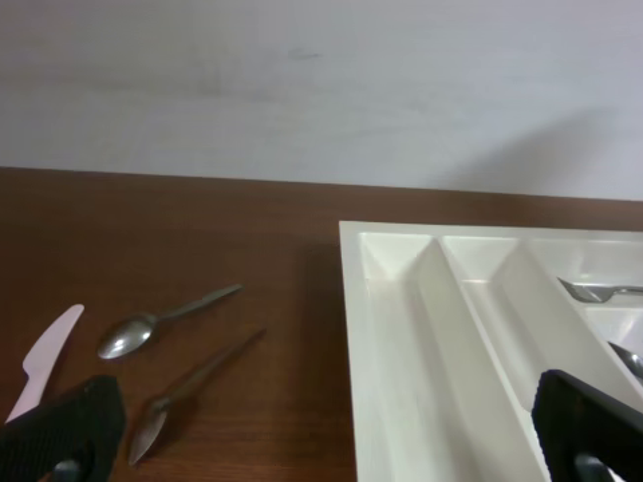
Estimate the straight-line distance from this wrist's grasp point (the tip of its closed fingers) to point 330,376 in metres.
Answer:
0.234

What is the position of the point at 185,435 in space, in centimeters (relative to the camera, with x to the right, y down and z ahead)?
(-8.5, 12.2, 27.3)

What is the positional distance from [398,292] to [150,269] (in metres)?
0.241

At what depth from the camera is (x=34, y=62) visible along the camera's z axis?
55.0cm

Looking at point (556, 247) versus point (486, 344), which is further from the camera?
point (556, 247)

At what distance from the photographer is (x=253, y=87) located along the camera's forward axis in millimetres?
556

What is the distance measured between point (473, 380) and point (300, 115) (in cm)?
40.0

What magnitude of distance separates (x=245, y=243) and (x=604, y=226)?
448 millimetres

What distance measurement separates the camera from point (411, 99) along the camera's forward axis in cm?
55.7

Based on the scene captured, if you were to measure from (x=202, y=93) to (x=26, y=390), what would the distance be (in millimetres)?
396

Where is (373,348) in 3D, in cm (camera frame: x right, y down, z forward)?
(3.3, 6.9, 27.6)

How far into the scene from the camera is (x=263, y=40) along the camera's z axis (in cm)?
52.8

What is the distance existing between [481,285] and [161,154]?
1.472 ft

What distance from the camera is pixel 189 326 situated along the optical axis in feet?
1.176

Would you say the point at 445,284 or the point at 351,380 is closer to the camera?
the point at 351,380

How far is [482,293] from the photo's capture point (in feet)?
1.367

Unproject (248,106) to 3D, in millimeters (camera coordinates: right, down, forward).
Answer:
(-95, -175, 568)

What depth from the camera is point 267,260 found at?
0.448m

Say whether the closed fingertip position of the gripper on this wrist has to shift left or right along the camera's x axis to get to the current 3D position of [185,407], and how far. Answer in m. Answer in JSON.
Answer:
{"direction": "left", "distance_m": 0.092}

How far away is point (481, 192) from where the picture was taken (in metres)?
0.618

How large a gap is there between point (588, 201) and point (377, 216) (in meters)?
0.321

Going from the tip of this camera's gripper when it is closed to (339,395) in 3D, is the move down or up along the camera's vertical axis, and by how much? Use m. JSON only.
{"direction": "down", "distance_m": 0.075}

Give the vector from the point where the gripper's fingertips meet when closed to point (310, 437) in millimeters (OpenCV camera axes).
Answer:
(-9, 91, 180)

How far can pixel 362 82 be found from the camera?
0.548 metres

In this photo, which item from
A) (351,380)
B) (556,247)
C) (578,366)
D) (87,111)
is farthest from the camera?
(87,111)

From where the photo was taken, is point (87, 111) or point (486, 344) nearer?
point (486, 344)

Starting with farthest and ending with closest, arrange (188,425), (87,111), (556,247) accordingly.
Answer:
(87,111) > (556,247) > (188,425)
